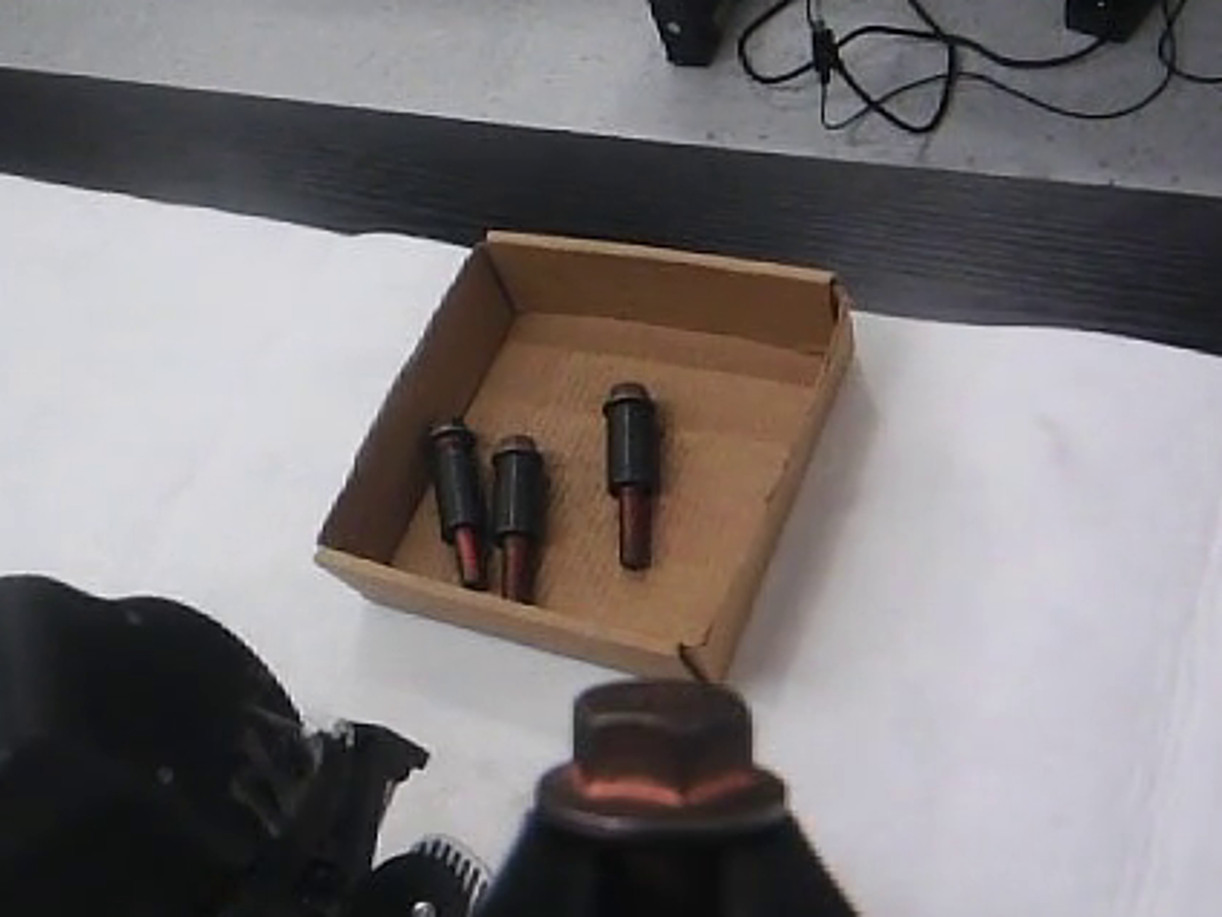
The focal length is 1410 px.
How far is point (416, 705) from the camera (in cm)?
51.7
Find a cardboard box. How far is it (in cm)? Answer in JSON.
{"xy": [776, 506], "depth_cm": 48.5}
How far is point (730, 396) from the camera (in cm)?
54.5
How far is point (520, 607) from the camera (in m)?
0.48
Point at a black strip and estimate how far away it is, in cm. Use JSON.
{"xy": [1122, 246], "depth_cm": 53.2}
